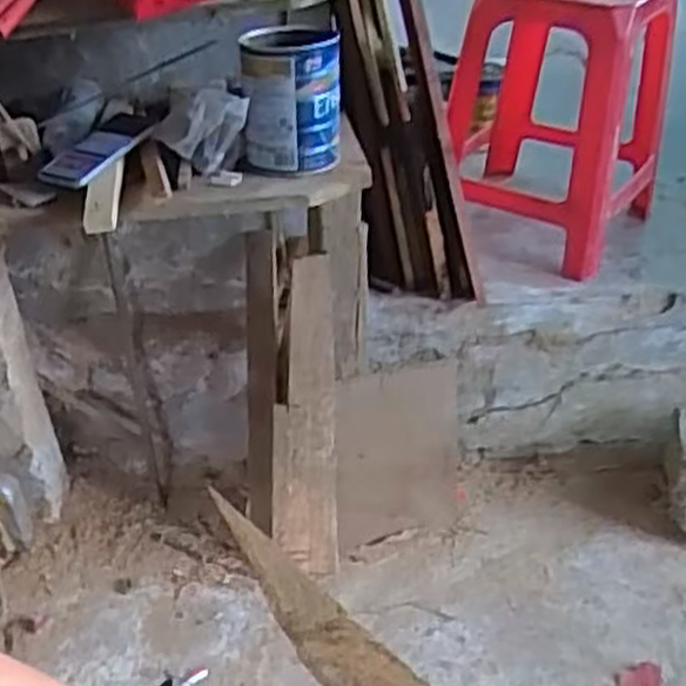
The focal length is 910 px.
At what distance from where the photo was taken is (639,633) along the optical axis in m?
1.504

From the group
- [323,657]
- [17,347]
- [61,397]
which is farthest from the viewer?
[61,397]

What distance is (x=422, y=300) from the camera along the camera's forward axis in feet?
5.266

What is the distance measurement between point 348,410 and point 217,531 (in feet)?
1.123

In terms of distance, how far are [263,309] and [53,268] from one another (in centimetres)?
38.4

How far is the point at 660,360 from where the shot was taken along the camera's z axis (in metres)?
1.723

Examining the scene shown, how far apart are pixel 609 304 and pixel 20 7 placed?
106.9cm

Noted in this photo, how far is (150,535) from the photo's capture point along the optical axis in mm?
1627

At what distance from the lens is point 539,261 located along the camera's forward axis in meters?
1.749

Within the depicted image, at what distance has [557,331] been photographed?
167.1 cm

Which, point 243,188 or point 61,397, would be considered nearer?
point 243,188

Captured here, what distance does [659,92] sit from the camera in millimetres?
1709

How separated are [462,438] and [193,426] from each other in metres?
0.522

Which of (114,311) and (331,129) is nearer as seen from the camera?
(331,129)

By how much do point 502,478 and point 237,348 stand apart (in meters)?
0.564

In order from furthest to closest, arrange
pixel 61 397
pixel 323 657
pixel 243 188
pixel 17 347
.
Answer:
pixel 61 397
pixel 17 347
pixel 243 188
pixel 323 657

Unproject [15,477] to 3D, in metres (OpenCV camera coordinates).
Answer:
(-0.576, 0.236, 1.544)

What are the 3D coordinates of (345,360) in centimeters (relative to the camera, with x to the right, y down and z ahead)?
(0.3, 2.8, 151.3)

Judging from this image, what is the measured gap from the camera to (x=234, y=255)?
160.8 cm

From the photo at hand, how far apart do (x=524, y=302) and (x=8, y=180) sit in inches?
34.83

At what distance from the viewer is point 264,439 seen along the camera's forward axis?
1.522 metres

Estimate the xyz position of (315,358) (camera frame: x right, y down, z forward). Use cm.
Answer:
(-4.6, 2.6, 146.9)

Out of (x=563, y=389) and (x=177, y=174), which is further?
(x=563, y=389)
